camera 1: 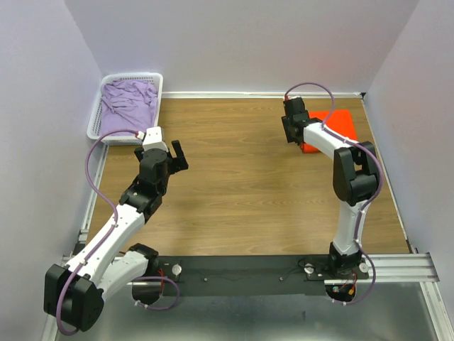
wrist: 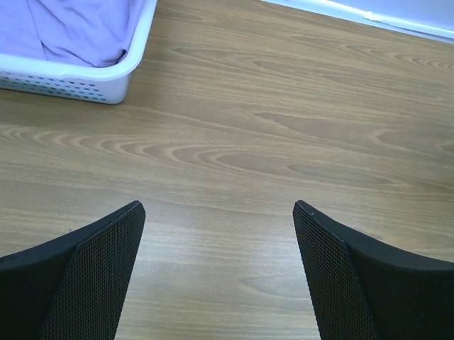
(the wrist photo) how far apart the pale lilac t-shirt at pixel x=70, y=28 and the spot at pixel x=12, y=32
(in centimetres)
Estimated: 6.9cm.
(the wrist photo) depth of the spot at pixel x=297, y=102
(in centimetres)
The spot at pixel x=297, y=102 sits about 41.2cm away.
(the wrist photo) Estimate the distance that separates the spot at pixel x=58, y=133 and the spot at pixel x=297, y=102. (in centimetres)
Close to 32.2cm.
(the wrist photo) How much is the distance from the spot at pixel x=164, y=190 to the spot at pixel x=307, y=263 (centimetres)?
I get 23.6cm.
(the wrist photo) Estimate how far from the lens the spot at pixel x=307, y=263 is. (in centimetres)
Its depth is about 12.6cm.
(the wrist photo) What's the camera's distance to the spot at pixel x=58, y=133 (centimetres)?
Approximately 33.5cm.
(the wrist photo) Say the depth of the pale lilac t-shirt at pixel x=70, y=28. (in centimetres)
32.2cm.
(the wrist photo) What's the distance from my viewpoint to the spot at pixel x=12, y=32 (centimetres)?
It's roughly 32.3cm from the lens.
